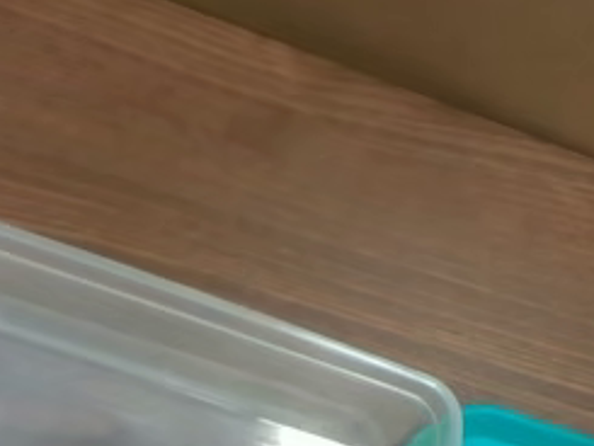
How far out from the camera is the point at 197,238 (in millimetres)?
445

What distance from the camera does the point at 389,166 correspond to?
0.486 metres

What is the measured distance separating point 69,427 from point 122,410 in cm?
2.5

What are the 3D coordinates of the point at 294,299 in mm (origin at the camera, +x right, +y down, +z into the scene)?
(0, 43, 437)

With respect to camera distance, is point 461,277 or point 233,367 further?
point 461,277

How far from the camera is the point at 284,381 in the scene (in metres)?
0.358

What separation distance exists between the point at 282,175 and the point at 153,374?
141mm

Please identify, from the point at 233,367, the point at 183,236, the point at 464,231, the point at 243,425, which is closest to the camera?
the point at 233,367

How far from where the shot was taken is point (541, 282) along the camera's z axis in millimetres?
466

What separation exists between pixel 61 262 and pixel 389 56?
0.260m

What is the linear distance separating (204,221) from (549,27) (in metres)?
0.219

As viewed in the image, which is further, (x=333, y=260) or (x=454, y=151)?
(x=454, y=151)

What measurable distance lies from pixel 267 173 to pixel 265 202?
0.063 ft

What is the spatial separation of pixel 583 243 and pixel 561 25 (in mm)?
137

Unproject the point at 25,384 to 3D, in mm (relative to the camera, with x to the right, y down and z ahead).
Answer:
(-128, 78, 389)

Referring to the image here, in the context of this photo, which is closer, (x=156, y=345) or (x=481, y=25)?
(x=156, y=345)

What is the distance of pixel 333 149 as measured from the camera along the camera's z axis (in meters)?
0.485

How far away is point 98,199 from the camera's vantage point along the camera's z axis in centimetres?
44.7

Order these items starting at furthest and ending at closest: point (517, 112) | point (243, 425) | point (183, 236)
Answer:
point (517, 112) → point (183, 236) → point (243, 425)

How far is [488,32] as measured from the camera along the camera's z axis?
454 mm

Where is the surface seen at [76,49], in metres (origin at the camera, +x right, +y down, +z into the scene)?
(-0.126, -0.099, 0.489)

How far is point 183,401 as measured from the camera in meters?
0.396

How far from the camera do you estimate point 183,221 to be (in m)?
0.448
